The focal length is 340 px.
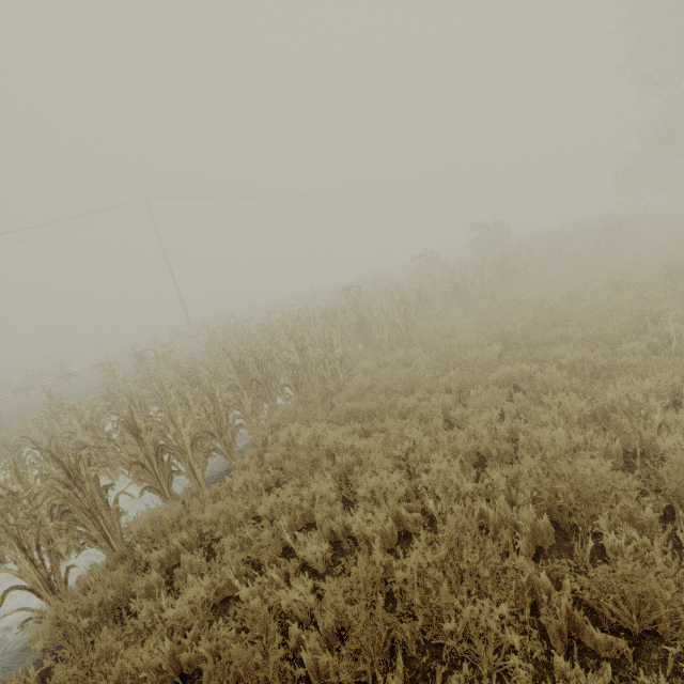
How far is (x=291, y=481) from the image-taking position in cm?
499

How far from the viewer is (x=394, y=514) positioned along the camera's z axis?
404 cm

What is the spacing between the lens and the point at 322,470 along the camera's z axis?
5289 millimetres

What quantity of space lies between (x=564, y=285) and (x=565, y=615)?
12653 mm

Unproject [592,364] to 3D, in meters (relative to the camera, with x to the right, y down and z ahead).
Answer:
(4.46, 0.41, 6.09)

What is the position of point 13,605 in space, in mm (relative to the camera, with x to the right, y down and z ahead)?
(-4636, 3716, 4824)

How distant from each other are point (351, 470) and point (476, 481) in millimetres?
1865

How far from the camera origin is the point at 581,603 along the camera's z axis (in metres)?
2.79

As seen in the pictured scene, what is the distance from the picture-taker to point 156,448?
5.77 m

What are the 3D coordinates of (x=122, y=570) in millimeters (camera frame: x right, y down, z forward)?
(-2537, 2636, 3951)

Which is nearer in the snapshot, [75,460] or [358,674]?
[358,674]

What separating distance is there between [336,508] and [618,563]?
2.82 m

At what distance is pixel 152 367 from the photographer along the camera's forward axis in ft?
62.9

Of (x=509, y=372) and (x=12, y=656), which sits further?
(x=509, y=372)

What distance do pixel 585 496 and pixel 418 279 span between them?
582 inches

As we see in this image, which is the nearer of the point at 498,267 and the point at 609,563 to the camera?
the point at 609,563

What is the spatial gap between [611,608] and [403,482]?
7.65 ft

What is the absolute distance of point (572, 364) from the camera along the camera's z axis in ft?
21.1

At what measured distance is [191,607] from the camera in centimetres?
343

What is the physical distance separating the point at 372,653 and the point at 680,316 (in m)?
8.75

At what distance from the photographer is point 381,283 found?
20.8 meters

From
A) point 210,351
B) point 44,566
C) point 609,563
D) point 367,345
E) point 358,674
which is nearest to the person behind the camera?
point 358,674

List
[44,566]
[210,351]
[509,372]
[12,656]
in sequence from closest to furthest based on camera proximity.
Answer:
1. [44,566]
2. [12,656]
3. [509,372]
4. [210,351]
